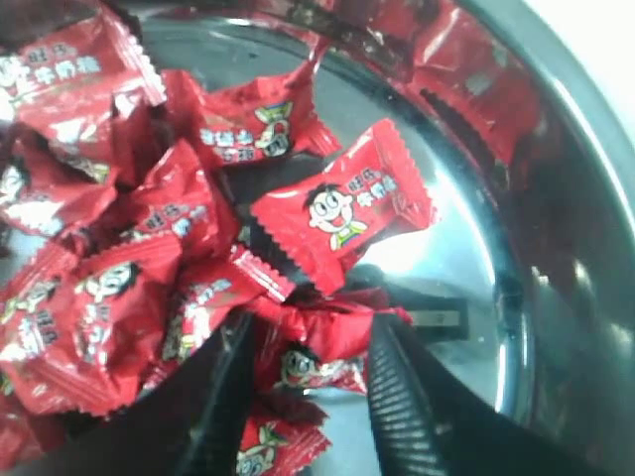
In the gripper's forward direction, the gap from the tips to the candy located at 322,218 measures 0.017m.
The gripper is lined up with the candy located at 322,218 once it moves 0.002m to the right and 0.027m up.
